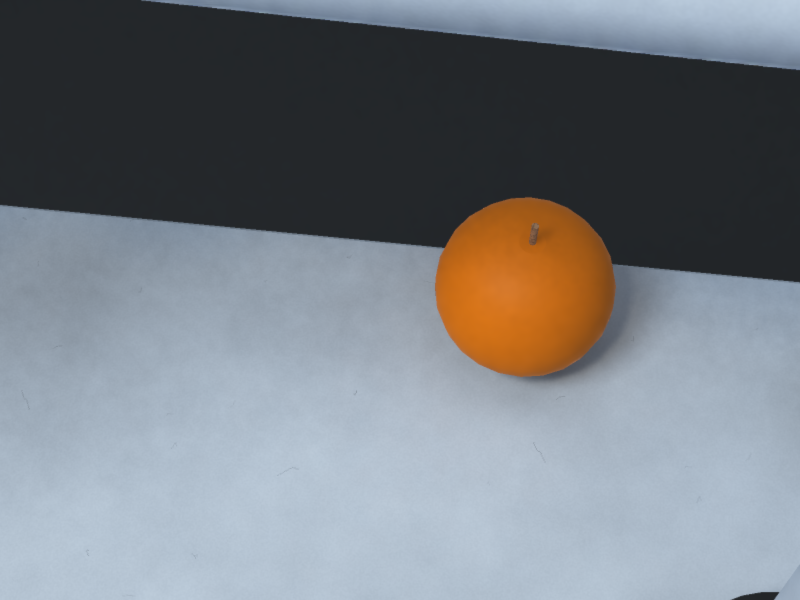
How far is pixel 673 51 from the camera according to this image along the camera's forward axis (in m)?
0.199

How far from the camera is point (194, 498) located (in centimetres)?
51.0

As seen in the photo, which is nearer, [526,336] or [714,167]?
[526,336]

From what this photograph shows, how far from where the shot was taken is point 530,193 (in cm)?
155.2

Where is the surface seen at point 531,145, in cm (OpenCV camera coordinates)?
(14.5, -17.0, 158.5)

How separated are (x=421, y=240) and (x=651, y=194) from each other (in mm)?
256

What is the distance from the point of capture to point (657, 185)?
156.0 centimetres

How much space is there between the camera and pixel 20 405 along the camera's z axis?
0.528 m

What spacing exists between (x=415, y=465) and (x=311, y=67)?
1.169 metres

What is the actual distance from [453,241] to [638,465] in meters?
0.105

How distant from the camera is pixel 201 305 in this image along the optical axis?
0.551 meters

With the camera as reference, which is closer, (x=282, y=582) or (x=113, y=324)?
(x=282, y=582)

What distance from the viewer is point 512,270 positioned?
49.2 cm

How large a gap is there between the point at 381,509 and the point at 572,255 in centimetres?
11.2

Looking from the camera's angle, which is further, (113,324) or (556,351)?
(113,324)

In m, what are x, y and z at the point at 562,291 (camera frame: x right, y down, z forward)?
(0.056, -0.003, 0.492)

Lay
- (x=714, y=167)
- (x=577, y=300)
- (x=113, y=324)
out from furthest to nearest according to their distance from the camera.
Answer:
1. (x=714, y=167)
2. (x=113, y=324)
3. (x=577, y=300)

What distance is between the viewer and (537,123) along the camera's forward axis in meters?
1.600

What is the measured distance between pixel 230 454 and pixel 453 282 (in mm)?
102

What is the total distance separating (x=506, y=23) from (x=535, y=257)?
0.290 metres

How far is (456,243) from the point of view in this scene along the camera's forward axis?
509 mm

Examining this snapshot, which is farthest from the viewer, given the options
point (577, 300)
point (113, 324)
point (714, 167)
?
point (714, 167)

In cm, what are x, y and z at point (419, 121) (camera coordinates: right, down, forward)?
(2.2, -19.8, 159.9)
